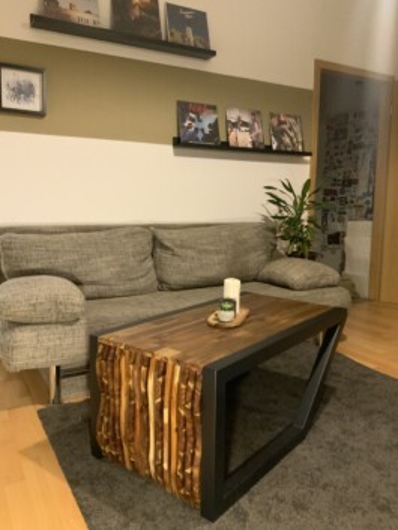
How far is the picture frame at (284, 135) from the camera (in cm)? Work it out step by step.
Edge pixels: (286, 113), (286, 152)
Real size ≈ 29.6 cm
Size in pixels = 152 − 113 = 39 px
Focal length ≈ 440 px
Depth = focal length × real size / size in pixels = 440 × 29.6 / 39 = 333.9 cm
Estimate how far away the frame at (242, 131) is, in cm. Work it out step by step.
Edge pixels: (245, 109), (245, 149)
Real size ≈ 29.0 cm
Size in pixels = 149 − 109 = 40 px
Depth = focal length × real size / size in pixels = 440 × 29.0 / 40 = 319.0 cm
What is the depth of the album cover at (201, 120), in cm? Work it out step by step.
Edge pixels: (198, 102), (198, 145)
Real size ≈ 29.4 cm
Size in pixels = 145 − 102 = 43 px
Depth = focal length × real size / size in pixels = 440 × 29.4 / 43 = 300.8 cm
